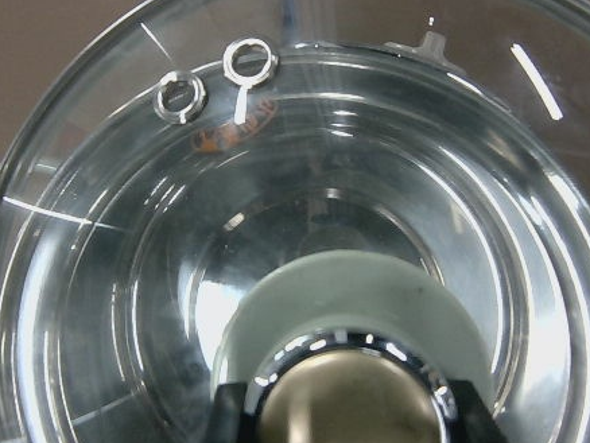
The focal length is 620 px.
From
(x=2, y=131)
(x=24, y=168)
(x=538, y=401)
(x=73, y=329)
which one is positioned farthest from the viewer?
(x=2, y=131)

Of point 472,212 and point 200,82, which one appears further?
point 472,212

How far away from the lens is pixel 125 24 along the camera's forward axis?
19.0 centimetres

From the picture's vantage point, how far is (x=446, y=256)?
0.265 m

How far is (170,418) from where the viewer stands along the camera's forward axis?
0.241 m

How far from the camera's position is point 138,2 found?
14.18 inches

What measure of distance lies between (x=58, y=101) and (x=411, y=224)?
0.476ft

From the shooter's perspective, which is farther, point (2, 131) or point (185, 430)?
point (2, 131)

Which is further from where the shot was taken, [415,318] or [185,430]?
[185,430]

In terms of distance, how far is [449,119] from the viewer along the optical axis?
0.687ft

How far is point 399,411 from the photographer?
0.129 metres

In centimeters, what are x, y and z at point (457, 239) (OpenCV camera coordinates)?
(6.7, 0.7, 25.7)

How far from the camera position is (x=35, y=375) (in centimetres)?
20.7

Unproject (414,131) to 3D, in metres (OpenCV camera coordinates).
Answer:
(0.042, -0.032, 0.218)

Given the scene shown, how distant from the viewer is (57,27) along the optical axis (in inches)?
14.37

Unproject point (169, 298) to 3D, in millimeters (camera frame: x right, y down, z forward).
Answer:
(-49, 30, 247)

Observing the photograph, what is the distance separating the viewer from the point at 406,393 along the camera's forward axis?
129mm

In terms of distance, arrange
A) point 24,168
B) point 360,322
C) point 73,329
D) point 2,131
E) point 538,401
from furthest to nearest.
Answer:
point 2,131
point 538,401
point 73,329
point 24,168
point 360,322

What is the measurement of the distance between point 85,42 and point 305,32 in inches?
8.43

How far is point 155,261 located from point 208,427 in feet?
0.368

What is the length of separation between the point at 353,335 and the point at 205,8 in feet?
0.380

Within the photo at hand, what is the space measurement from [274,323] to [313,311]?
1.0cm
